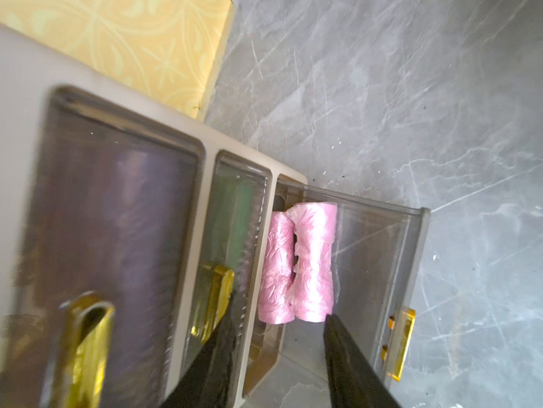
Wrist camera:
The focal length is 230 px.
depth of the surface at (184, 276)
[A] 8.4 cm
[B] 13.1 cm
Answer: [B]
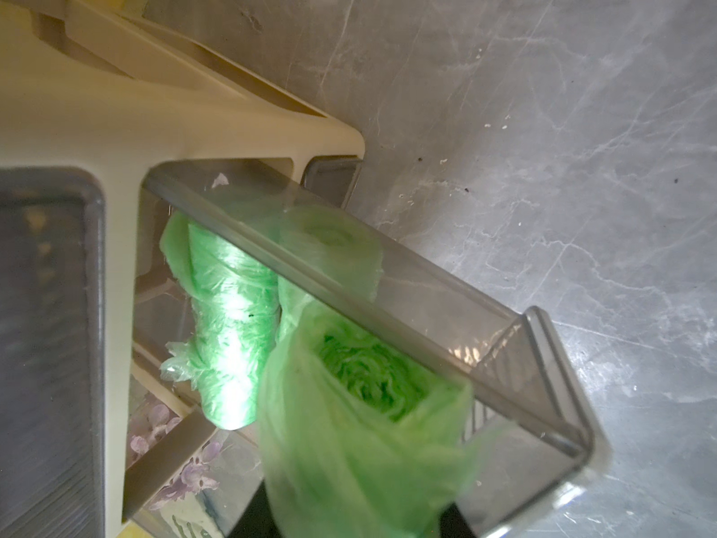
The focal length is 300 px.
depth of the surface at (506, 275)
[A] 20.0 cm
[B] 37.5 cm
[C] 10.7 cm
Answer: [A]
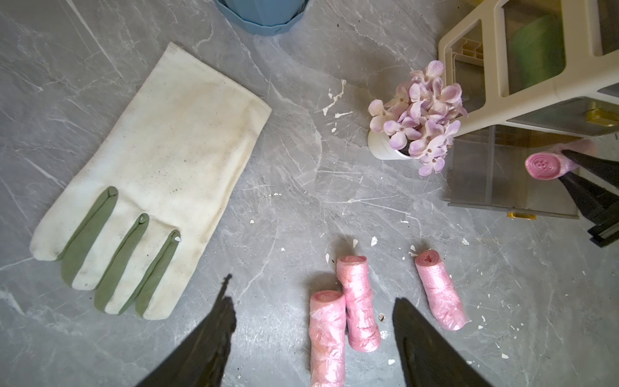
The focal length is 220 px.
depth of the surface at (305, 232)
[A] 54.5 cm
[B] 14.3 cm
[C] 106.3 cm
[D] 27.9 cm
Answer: [D]
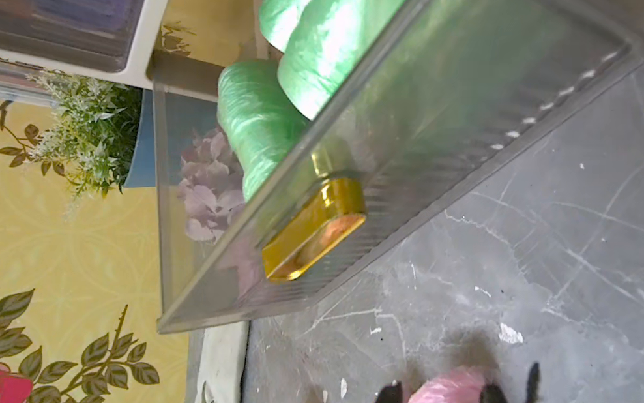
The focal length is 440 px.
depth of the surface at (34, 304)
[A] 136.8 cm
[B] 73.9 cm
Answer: [B]
